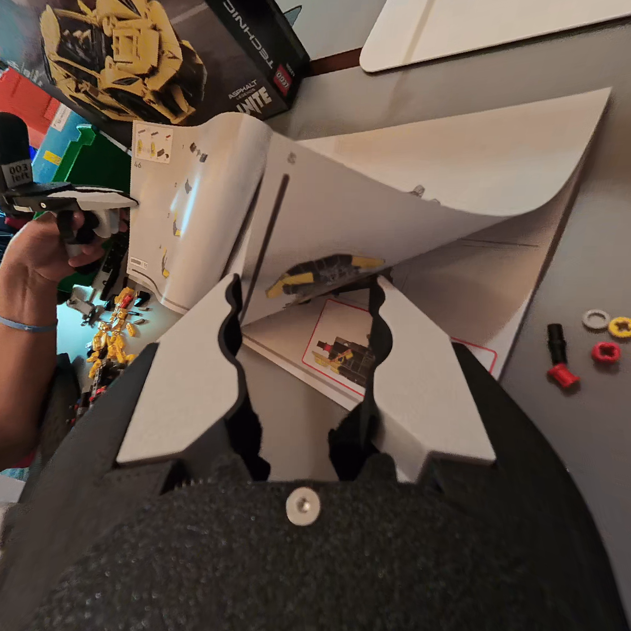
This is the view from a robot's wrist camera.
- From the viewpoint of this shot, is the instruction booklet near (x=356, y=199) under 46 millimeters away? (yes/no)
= No.
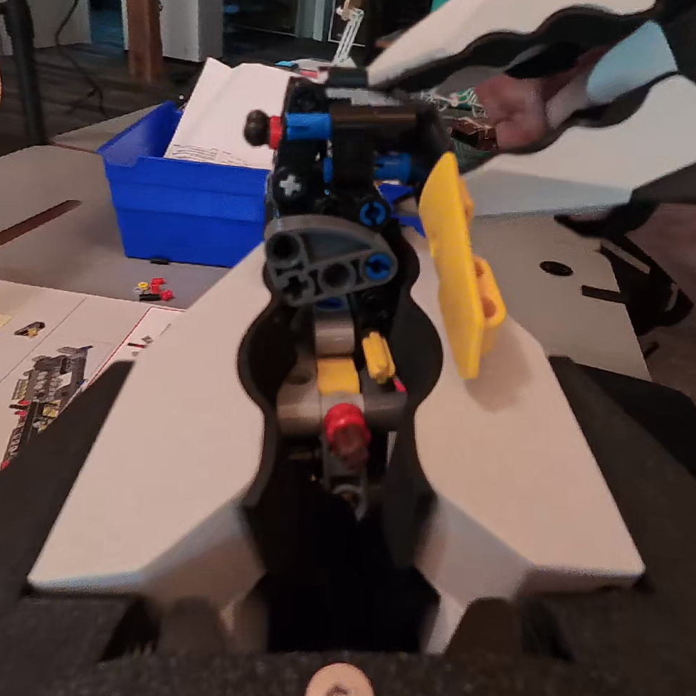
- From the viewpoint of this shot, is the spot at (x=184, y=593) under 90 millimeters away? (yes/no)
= Yes.
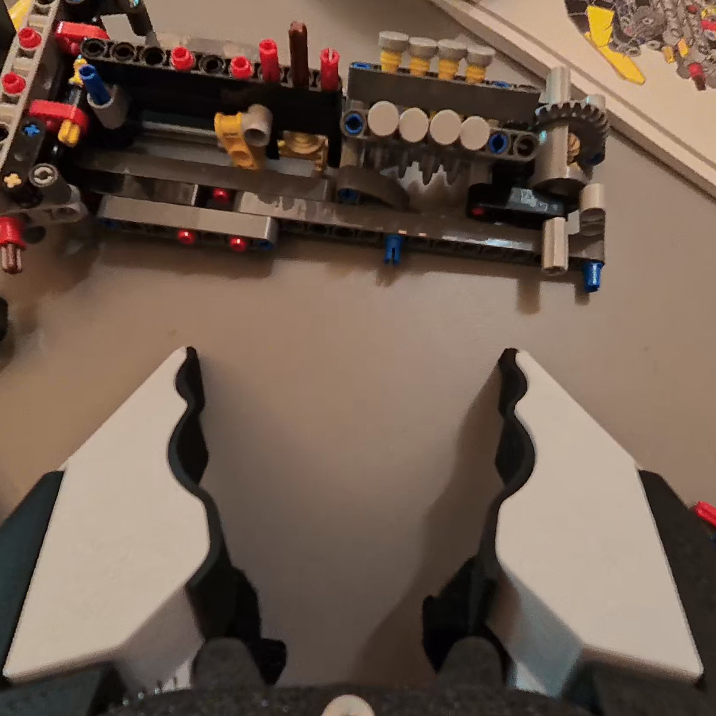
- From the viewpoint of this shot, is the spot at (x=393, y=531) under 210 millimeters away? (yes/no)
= Yes.
